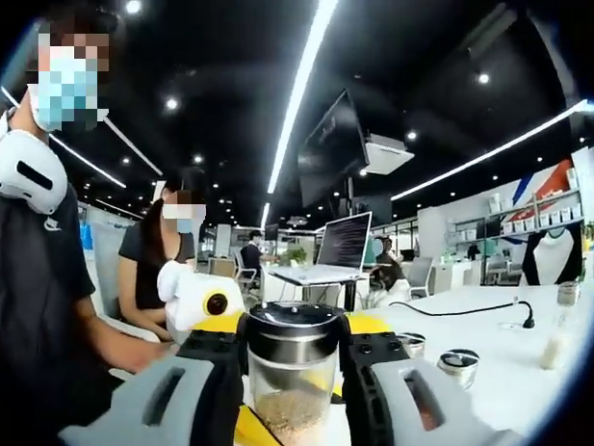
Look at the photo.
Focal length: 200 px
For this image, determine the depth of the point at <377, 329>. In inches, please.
3

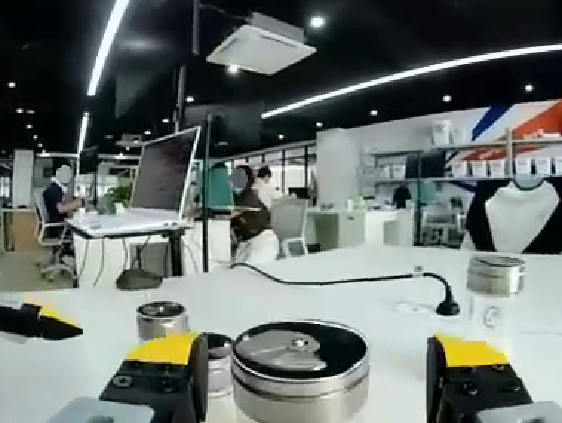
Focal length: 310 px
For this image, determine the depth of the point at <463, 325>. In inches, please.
14

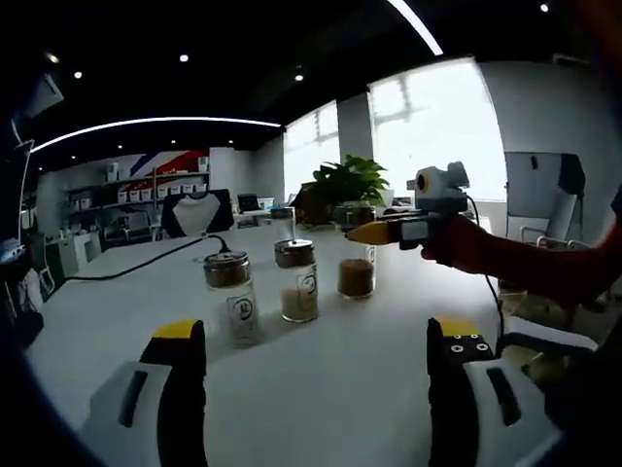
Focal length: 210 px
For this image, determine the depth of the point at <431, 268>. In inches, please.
14

